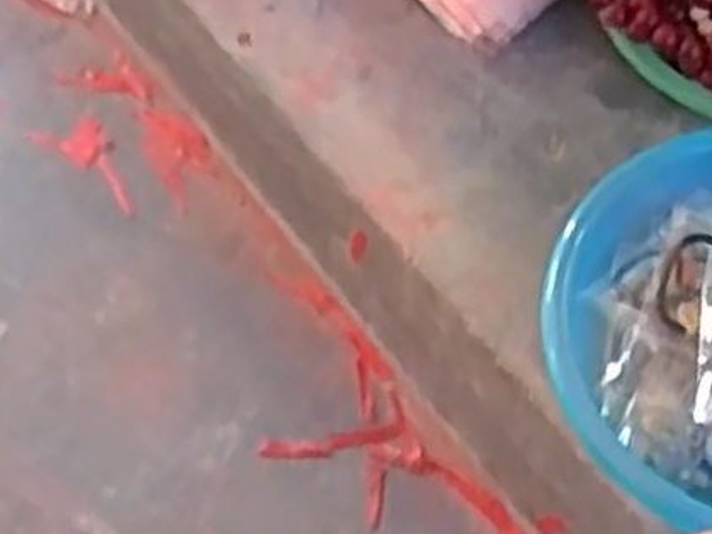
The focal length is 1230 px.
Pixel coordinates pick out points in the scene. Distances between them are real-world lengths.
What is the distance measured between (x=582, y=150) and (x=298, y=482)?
0.299 metres

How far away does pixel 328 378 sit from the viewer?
2.887ft

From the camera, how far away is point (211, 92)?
87.1cm

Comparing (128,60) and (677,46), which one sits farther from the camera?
(128,60)

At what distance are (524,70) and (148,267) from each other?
33.1 centimetres

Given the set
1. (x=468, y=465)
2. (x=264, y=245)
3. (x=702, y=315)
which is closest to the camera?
(x=702, y=315)

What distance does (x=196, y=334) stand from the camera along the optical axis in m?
0.900

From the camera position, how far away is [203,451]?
860mm

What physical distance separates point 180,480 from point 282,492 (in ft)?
0.230

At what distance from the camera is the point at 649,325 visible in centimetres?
61.8

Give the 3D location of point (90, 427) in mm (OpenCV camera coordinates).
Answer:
(-179, 109, 865)

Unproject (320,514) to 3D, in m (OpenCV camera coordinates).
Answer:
(-0.023, 0.165, 0.832)

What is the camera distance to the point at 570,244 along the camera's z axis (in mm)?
623

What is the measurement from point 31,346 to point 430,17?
37.2 centimetres

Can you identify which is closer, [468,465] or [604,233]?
[604,233]

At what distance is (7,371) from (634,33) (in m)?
0.502

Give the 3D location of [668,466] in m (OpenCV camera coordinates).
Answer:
(0.163, 0.104, 0.630)

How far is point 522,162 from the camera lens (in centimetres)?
73.1

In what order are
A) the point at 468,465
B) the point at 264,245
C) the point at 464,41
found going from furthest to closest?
the point at 264,245, the point at 468,465, the point at 464,41

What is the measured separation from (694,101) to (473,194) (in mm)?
140

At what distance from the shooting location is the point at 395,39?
0.781 metres

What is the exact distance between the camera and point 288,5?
31.56 inches

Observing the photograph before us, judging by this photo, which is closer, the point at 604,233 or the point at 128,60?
the point at 604,233
